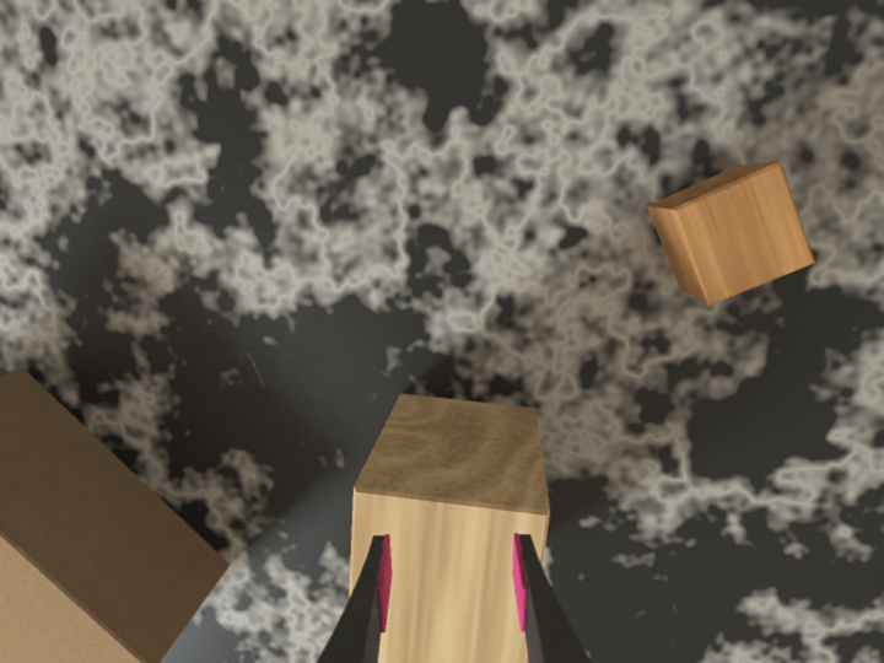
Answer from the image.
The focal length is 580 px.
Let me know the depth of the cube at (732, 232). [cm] It's 16.3 centimeters away.
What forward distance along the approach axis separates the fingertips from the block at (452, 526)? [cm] Estimated 2.4 centimeters.
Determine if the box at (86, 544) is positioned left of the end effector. Yep
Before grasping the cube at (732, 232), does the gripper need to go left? Nope
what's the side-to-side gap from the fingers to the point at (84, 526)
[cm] Approximately 13.0 centimeters to the left.
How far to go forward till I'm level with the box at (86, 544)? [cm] About 6.5 centimeters, forward only.
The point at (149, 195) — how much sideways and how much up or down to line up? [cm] I'd say 10.9 centimeters to the left and 5.8 centimeters up.
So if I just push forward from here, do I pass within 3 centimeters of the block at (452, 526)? Yep
